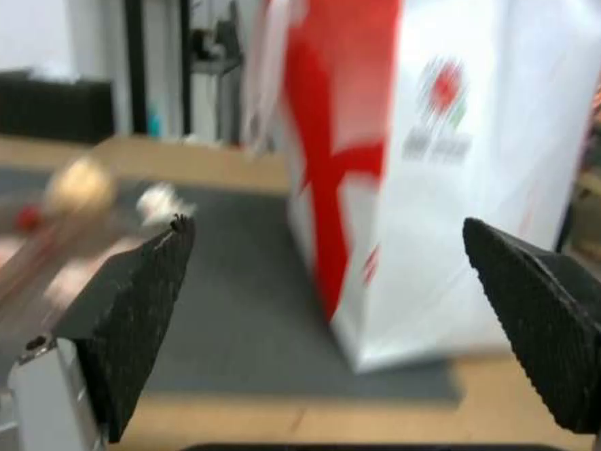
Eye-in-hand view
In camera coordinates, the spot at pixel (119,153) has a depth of 0.712 m.
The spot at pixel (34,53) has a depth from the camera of 0.777 m.
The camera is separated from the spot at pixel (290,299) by 0.395 m.
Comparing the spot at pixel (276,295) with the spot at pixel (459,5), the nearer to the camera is the spot at pixel (459,5).
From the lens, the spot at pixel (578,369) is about 0.073 m away.
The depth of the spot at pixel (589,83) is 0.273 m.
